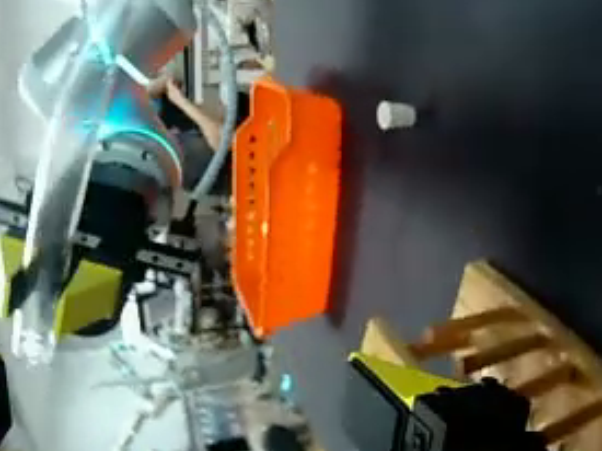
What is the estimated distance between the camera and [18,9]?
4038 millimetres

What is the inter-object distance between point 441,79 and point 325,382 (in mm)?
412

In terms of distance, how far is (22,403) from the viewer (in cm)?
414.1

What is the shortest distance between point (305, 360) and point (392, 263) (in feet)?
0.974

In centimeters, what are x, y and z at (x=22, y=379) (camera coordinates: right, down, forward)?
(-298.8, 182.7, 433.8)

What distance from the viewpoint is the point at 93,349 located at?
6000 millimetres

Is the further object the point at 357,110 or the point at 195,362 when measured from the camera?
the point at 195,362

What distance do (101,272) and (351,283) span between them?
1.021ft

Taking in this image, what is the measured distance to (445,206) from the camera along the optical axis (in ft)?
1.124

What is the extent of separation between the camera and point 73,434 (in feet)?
15.605

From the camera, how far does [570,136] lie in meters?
0.222

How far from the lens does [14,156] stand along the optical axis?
457.4cm

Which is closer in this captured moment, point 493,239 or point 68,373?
point 493,239

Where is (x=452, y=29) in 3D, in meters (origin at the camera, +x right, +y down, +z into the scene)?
(0.116, -0.134, 0.303)

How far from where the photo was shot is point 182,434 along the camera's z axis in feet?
16.491

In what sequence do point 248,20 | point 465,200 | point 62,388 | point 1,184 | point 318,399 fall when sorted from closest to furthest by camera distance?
1. point 465,200
2. point 318,399
3. point 248,20
4. point 1,184
5. point 62,388

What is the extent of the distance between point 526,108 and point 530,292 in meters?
0.107

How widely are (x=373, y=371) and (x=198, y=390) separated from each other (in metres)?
3.055

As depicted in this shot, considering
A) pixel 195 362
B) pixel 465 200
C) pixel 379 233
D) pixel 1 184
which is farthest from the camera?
pixel 1 184

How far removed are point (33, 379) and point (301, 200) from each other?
5655mm

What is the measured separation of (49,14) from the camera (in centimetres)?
419.5

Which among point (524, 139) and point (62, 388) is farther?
point (62, 388)

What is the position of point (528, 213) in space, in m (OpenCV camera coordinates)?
(0.141, -0.005, 0.261)
